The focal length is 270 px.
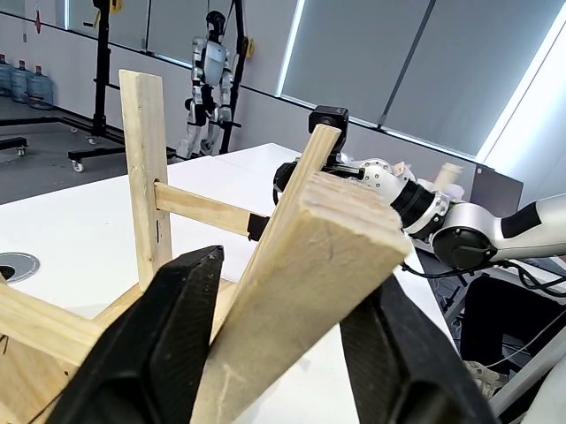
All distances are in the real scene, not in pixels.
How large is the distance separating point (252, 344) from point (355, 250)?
0.043m

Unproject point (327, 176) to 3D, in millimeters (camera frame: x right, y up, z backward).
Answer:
(14, 17, -84)

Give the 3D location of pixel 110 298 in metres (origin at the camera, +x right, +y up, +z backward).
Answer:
(-0.196, -0.076, -0.308)

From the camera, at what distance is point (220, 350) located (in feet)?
0.269

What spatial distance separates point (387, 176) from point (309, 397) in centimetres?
27.4

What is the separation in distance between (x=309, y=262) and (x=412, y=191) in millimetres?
338

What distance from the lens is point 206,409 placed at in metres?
0.096

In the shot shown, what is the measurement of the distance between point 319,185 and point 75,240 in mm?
420

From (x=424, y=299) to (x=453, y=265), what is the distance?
0.181 m

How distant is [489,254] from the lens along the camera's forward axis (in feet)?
1.091

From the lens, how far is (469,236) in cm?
33.1

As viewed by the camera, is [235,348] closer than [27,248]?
Yes

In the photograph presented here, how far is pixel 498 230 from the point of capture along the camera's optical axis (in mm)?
335

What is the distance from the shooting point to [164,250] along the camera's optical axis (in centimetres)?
26.3

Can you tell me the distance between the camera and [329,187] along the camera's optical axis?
0.238ft

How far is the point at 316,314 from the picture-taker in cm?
6.7

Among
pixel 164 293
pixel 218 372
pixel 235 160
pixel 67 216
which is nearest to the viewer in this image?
pixel 164 293

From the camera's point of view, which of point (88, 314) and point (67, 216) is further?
point (67, 216)

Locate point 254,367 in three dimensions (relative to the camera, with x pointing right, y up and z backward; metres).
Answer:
(-0.009, -0.042, -0.084)

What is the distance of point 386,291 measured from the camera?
6.8 centimetres

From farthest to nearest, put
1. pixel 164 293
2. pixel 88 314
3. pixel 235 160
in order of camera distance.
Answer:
pixel 235 160, pixel 88 314, pixel 164 293

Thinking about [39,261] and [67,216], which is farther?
[67,216]

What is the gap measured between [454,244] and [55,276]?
1.587 feet
